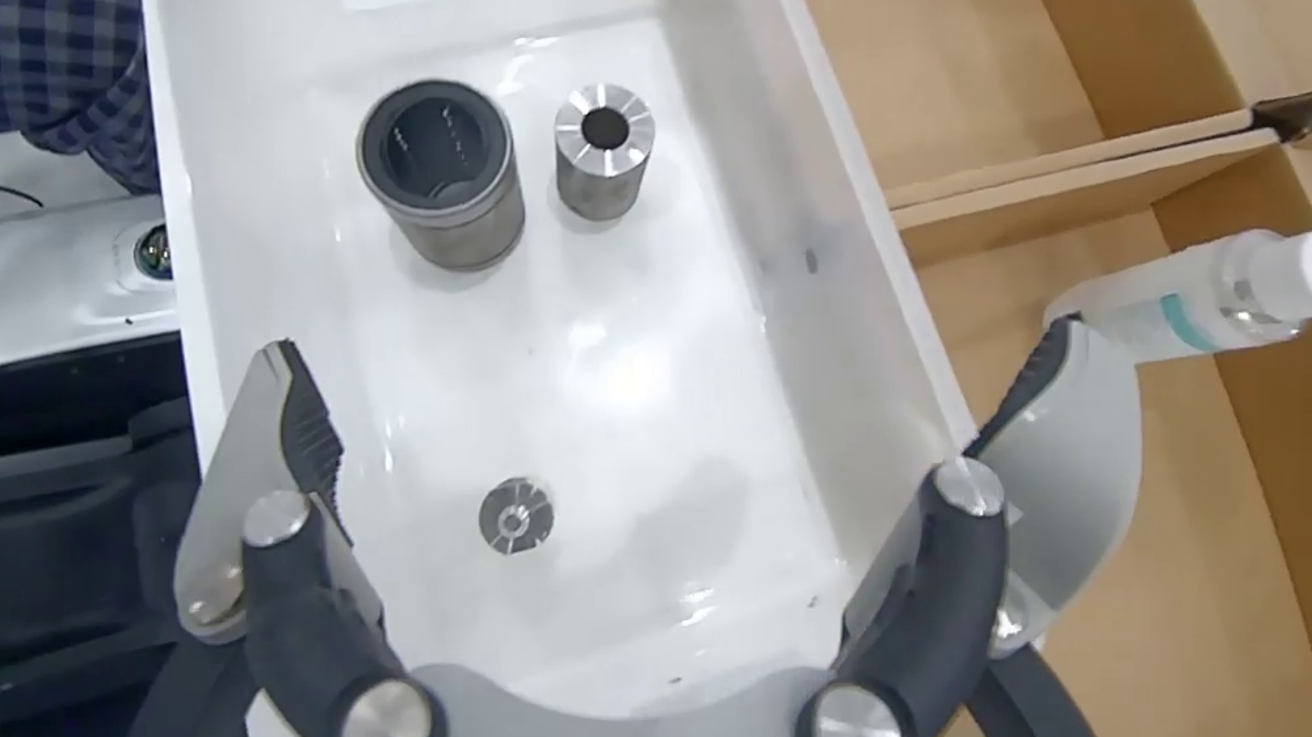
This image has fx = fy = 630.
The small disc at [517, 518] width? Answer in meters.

It's about 0.024 m across.

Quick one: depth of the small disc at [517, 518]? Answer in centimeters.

Approximately 20.4 cm.

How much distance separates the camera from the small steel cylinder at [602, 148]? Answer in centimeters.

25.2 cm from the camera.

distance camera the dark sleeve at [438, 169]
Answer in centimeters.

24.6 cm, roughly.

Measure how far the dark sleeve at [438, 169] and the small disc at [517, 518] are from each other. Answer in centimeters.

My estimate is 13.5 cm.

